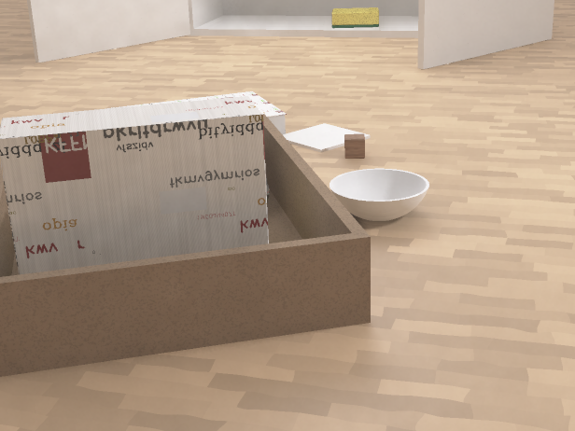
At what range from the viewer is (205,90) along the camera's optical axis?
1500mm

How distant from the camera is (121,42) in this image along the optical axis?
190.7 centimetres

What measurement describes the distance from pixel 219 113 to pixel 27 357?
239mm

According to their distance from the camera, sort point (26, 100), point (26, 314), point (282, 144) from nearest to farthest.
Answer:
point (26, 314), point (282, 144), point (26, 100)

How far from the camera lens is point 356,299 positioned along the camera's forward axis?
696 mm

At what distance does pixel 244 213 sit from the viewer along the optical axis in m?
0.723

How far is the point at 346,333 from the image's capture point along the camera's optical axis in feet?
2.269

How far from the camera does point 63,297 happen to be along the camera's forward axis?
63.9 cm

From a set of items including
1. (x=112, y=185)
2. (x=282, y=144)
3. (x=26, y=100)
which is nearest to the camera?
(x=112, y=185)

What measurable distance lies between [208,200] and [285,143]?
0.761 feet

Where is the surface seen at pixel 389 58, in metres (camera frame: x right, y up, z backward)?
(0.199, 0.306, -1.705)

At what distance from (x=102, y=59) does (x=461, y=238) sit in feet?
3.760

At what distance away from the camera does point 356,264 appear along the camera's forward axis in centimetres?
68.5

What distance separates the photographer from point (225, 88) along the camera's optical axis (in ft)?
4.968

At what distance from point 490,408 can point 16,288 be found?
342 millimetres

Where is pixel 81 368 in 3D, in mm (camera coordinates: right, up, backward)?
(-154, -115, -655)

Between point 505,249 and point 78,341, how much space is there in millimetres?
409

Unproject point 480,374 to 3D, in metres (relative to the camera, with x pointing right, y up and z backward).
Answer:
(0.138, -0.114, -0.629)

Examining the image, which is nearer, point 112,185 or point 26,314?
point 26,314

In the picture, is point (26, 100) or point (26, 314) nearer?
point (26, 314)

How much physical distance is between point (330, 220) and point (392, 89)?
0.759m

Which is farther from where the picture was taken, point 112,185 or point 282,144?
point 282,144

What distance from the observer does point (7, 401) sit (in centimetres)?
61.7
